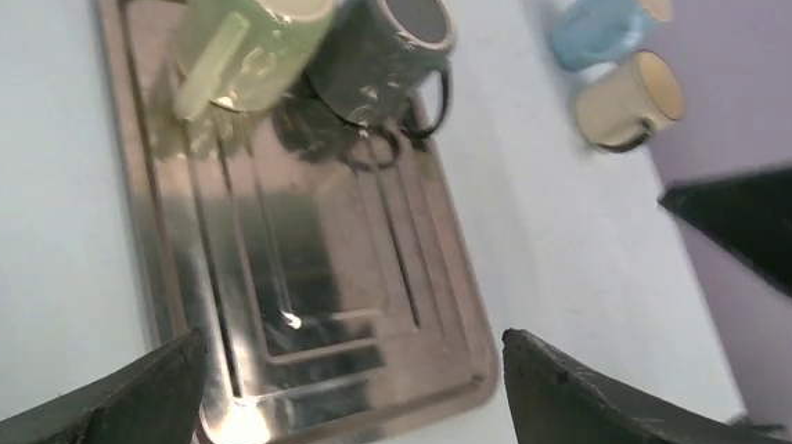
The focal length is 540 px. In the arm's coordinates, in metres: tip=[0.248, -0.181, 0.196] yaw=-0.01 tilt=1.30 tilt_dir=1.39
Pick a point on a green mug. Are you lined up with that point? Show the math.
Green mug: at (256, 20)
Going straight down, the gripper lands at: (176, 417)
Offset right in the picture ~ -0.001 m
Offset up in the picture ~ 0.215 m
Picture right, in the arm's axes = (cos(yaw), sin(yaw)) = (cos(-0.01), sin(-0.01)) = (1.000, -0.010)
Picture up, in the arm's axes = (-sin(yaw), cos(yaw)) = (0.010, 1.000)
Move = offset right * picture right + offset up * picture up = -0.001 * (1.000, -0.010) + 0.215 * (0.010, 1.000) = (0.001, 0.215) m
New position = tip + move = (0.248, -0.181) + (0.001, 0.215) = (0.249, 0.034) m
Distance to move = sqrt(0.001**2 + 0.215**2) = 0.215 m
Lined up (within 0.02 m)? 0.215 >= 0.02, so no
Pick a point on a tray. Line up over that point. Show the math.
Tray: at (352, 357)
Going straight down, the gripper lands at: (176, 417)
Offset right in the picture ~ 0.115 m
Offset up in the picture ~ 0.047 m
Picture right, in the arm's axes = (cos(yaw), sin(yaw)) = (cos(-0.01), sin(-0.01)) = (1.000, -0.010)
Picture up, in the arm's axes = (-sin(yaw), cos(yaw)) = (0.010, 1.000)
Move = offset right * picture right + offset up * picture up = 0.115 * (1.000, -0.010) + 0.047 * (0.010, 1.000) = (0.115, 0.046) m
New position = tip + move = (0.248, -0.181) + (0.115, 0.046) = (0.363, -0.135) m
Distance to move = sqrt(0.115**2 + 0.046**2) = 0.124 m
Lined up already (within 0.02 m)? 0.124 >= 0.02, so no
